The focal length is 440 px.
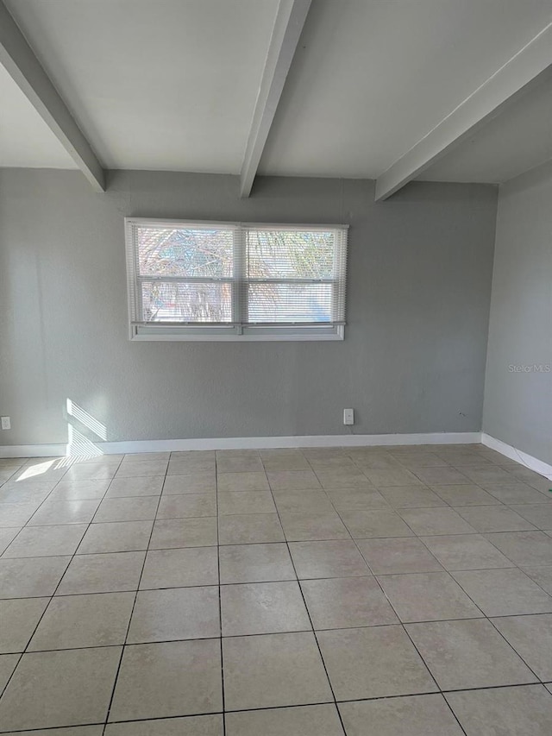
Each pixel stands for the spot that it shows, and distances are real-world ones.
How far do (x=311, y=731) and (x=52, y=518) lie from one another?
1962 millimetres

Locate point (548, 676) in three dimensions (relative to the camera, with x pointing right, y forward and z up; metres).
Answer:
(0.95, 1.55, -1.08)

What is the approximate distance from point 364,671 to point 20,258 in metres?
3.60

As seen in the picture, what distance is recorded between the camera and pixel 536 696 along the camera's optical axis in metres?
1.47

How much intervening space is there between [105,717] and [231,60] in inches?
102

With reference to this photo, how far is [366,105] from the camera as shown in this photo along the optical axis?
8.02ft

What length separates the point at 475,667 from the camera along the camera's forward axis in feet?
5.23

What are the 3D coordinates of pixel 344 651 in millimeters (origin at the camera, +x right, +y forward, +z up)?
(256, 1656, -1059)

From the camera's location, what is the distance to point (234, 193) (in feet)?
12.1

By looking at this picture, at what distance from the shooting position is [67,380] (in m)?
3.67

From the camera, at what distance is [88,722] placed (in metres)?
1.37

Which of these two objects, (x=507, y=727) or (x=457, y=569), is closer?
(x=507, y=727)

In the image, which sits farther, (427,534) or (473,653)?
(427,534)

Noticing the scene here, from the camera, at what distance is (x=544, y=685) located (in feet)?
4.98

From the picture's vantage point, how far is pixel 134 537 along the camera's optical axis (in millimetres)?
2443

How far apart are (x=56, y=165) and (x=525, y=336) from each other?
391 centimetres

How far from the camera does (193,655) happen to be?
1.63 m

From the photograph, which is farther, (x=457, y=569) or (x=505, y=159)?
(x=505, y=159)

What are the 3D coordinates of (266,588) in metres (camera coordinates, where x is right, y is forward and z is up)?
(-0.04, 2.02, -1.00)

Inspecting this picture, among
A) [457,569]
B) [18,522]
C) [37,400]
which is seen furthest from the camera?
[37,400]

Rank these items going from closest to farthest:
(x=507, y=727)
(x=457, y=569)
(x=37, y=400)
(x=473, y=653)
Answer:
(x=507, y=727) < (x=473, y=653) < (x=457, y=569) < (x=37, y=400)

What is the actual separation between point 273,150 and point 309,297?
1.20 m

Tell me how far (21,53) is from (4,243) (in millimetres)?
1951
